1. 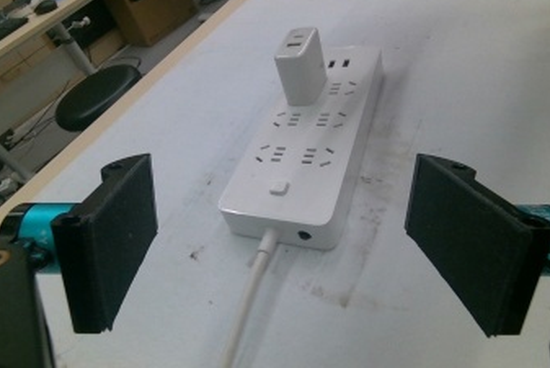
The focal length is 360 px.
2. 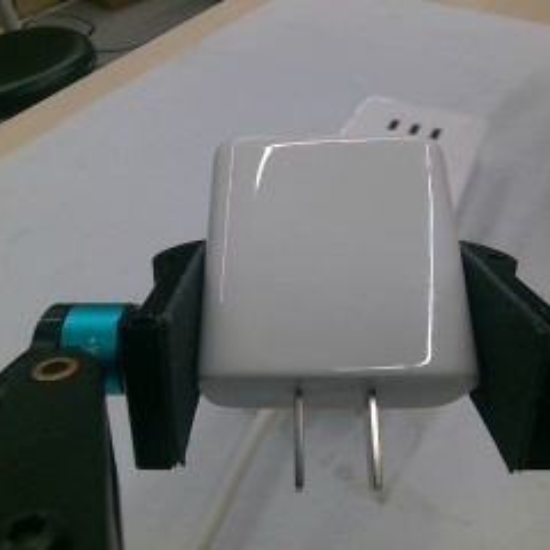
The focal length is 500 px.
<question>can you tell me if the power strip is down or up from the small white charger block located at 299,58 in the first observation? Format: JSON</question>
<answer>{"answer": "down"}</answer>
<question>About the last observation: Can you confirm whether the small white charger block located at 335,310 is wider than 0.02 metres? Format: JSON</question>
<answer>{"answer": true}</answer>
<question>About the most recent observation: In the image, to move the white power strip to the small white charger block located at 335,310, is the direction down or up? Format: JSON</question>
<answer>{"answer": "down"}</answer>
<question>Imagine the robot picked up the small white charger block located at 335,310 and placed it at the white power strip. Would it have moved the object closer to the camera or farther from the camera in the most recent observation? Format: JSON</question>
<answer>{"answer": "farther"}</answer>
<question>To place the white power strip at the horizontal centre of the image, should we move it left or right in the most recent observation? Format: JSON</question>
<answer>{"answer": "left"}</answer>
